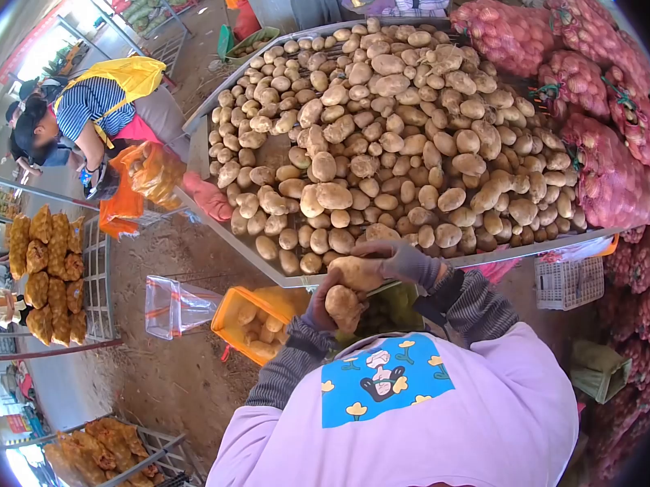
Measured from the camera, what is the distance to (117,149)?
6.265ft

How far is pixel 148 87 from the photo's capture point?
2.403 ft

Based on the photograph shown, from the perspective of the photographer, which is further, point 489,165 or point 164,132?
point 164,132

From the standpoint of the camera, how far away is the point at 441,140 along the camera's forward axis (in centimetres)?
51.8

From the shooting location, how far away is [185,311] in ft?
3.237

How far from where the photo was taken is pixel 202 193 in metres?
0.728

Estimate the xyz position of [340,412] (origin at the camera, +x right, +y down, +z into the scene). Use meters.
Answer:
(0.018, 0.184, 0.227)

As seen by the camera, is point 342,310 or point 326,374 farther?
point 342,310

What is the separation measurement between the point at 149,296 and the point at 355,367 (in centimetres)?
108.4

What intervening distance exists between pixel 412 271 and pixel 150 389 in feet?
8.267

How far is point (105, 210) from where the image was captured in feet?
3.788

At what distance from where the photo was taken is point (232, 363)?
1.467 m

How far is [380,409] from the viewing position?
0.718ft

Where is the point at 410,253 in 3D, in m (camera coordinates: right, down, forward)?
(0.147, 0.017, 0.412)

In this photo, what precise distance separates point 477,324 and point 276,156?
0.703 m

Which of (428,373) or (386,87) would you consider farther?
(386,87)

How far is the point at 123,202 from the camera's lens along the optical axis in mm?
1099

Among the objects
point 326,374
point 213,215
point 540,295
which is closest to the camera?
point 326,374

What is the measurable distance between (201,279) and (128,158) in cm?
95.8

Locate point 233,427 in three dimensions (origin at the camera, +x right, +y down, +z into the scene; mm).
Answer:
(-140, 290, 294)

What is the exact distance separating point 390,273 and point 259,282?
1236 mm

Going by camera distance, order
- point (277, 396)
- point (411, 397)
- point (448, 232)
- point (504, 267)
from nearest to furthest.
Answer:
point (411, 397) < point (277, 396) < point (448, 232) < point (504, 267)

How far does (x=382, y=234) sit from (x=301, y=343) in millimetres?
296
